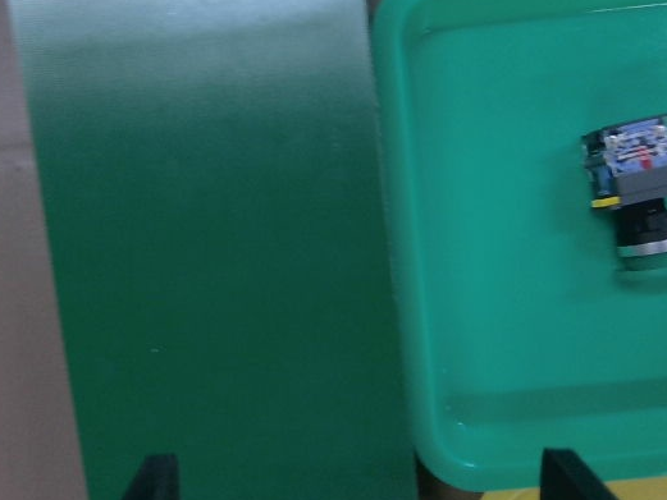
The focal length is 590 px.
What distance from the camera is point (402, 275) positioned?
0.292m

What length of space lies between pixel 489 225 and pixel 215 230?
151mm

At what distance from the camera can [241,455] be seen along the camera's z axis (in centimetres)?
26.0

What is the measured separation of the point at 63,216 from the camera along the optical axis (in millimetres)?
249

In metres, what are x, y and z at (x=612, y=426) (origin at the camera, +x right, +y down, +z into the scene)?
(0.149, 0.094, 0.320)

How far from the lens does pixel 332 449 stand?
25.9 cm

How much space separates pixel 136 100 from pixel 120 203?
4.4cm

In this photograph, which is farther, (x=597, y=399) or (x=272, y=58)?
(x=597, y=399)

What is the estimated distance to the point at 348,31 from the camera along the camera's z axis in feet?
0.787

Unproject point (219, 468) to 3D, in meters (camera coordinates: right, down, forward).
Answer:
(-0.050, 0.097, 0.261)

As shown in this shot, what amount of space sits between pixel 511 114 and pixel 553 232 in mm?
67

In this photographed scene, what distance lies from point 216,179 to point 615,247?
214mm

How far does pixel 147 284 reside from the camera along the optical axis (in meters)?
0.252

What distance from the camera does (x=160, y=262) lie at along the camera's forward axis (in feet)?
0.824

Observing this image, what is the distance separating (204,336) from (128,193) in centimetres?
6.9

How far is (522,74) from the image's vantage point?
311 millimetres

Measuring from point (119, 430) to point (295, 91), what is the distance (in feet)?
0.544

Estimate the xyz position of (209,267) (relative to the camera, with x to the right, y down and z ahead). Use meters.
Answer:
(-0.053, 0.008, 0.251)

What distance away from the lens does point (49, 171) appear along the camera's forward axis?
247mm

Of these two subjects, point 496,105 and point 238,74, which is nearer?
point 238,74

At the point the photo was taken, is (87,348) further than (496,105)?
No
